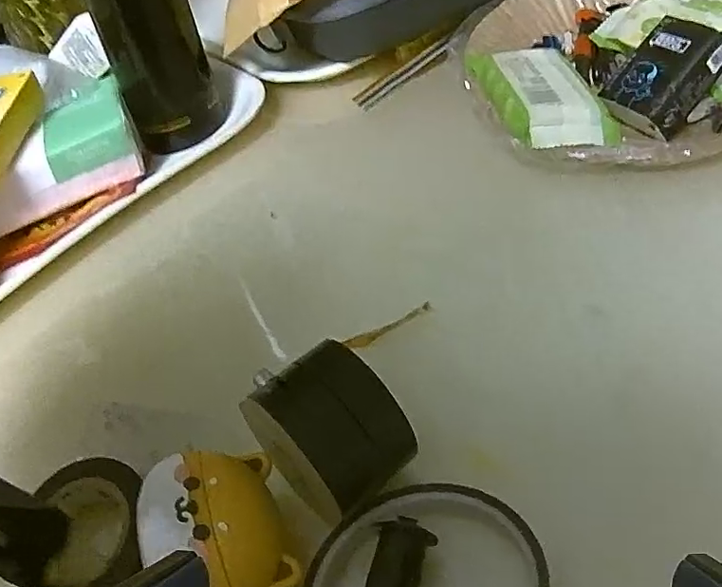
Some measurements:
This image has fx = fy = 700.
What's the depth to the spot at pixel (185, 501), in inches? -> ~9.4 inches
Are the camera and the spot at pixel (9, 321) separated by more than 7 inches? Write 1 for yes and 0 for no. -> 1
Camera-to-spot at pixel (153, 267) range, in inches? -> ~16.1 inches
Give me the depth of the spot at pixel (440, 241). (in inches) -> ~14.4 inches
